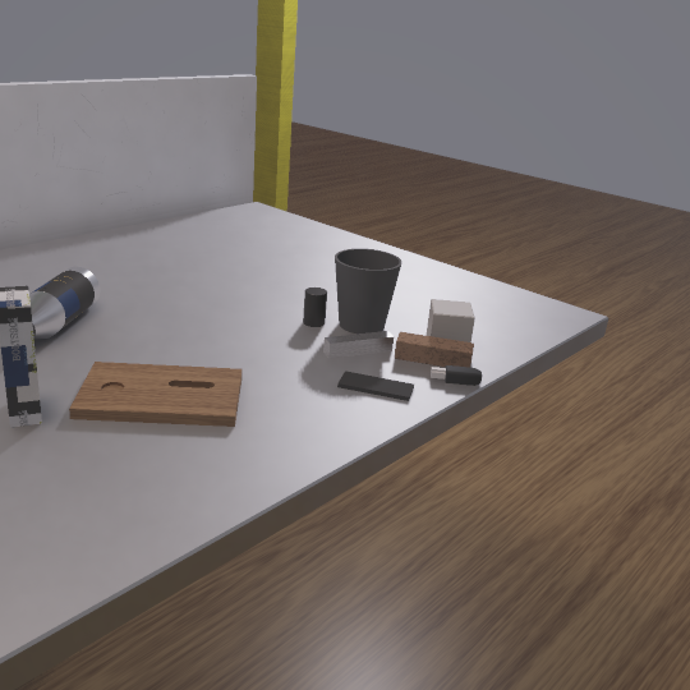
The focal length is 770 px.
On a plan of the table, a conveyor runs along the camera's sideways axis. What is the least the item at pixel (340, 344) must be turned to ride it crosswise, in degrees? 64°
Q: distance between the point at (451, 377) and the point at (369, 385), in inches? 3.5 in
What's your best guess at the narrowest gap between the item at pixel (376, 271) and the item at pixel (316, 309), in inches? 0.4 in
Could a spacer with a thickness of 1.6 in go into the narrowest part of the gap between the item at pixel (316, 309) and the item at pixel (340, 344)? yes
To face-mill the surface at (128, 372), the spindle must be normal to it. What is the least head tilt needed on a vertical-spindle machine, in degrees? 0°
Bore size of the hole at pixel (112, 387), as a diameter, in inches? 0.8 in
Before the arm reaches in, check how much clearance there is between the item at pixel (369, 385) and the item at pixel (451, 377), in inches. 1.0 in
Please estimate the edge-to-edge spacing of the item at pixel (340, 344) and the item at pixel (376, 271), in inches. 1.1 in
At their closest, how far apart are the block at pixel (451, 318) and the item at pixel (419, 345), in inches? 0.3 in
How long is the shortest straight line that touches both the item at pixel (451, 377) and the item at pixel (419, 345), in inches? 0.7 in
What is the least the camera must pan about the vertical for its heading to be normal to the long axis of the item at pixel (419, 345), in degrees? 12°
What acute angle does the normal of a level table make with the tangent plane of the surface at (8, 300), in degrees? 88°
